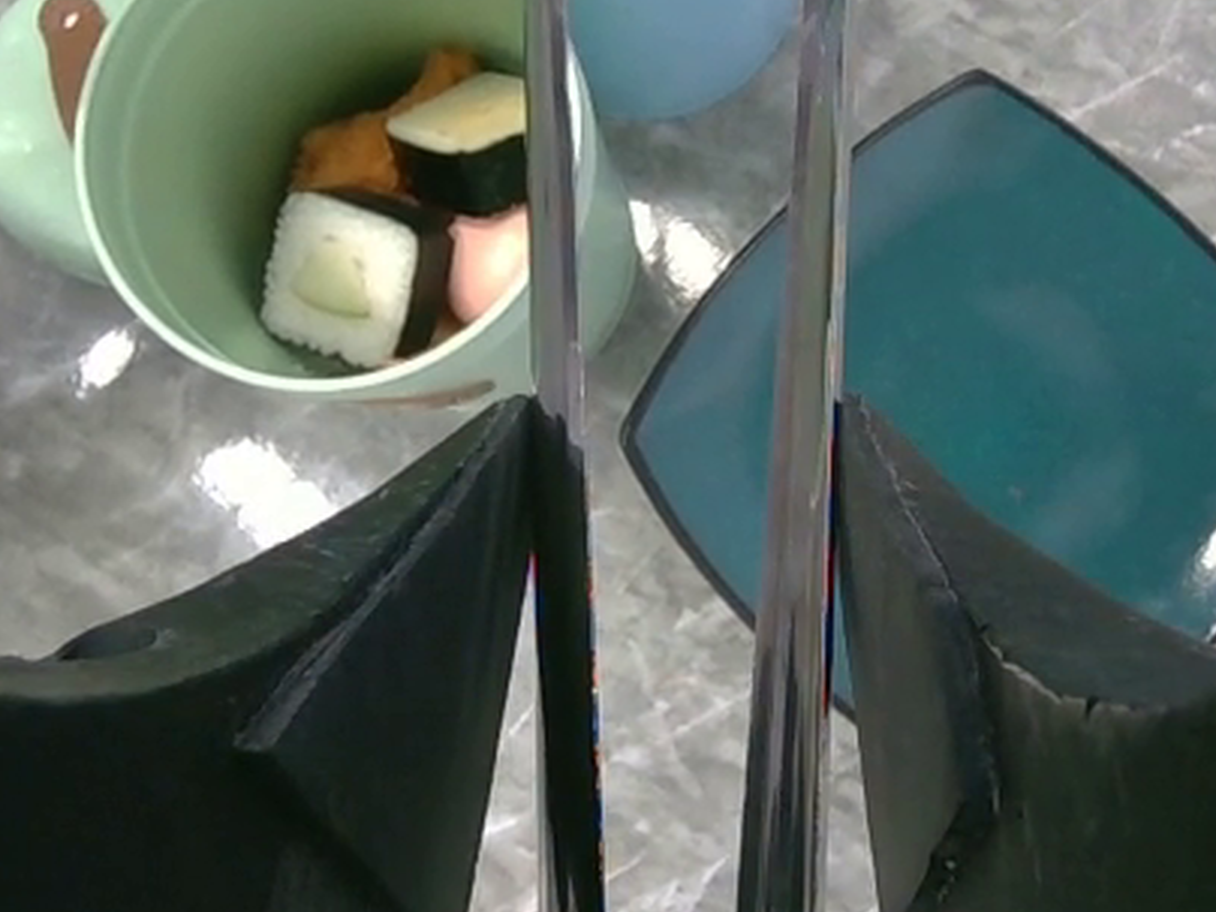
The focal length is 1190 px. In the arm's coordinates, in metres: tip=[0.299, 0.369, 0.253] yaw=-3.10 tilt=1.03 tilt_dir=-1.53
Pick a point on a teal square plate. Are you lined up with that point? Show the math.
Teal square plate: at (1067, 347)
Going straight down, the gripper lands at: (715, 449)
Error right in the picture ≈ 0.110 m
Error up in the picture ≈ 0.031 m
Picture right, in the arm's axes = (cos(yaw), sin(yaw)) = (cos(-3.10), sin(-3.10)) = (-0.999, -0.042)
Picture up, in the arm's axes = (-sin(yaw), cos(yaw)) = (0.042, -0.999)
Move = error right · picture right + error up · picture up = 0.110 · (-0.999, -0.042) + 0.031 · (0.042, -0.999) = (-0.109, -0.036) m
New position = tip + move = (0.299, 0.369) + (-0.109, -0.036) = (0.190, 0.333) m
Distance to move = √((-0.109)² + (-0.036)²) = 0.115 m
Lined up (within 0.02 m)? 0.115 ≥ 0.02, so no
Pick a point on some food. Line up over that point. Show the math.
Food: at (356, 266)
Going straight down, the gripper lands at: (715, 449)
Error right in the picture ≈ -0.089 m
Error up in the picture ≈ 0.045 m
Picture right, in the arm's axes = (cos(yaw), sin(yaw)) = (cos(-3.10), sin(-3.10)) = (-0.999, -0.042)
Picture up, in the arm's axes = (-sin(yaw), cos(yaw)) = (0.042, -0.999)
Move = error right · picture right + error up · picture up = -0.089 · (-0.999, -0.042) + 0.045 · (0.042, -0.999) = (0.091, -0.041) m
New position = tip + move = (0.299, 0.369) + (0.091, -0.041) = (0.390, 0.328) m
Distance to move = √(0.091² + (-0.041)²) = 0.100 m
Lined up already (within 0.02 m)? 0.100 ≥ 0.02, so no
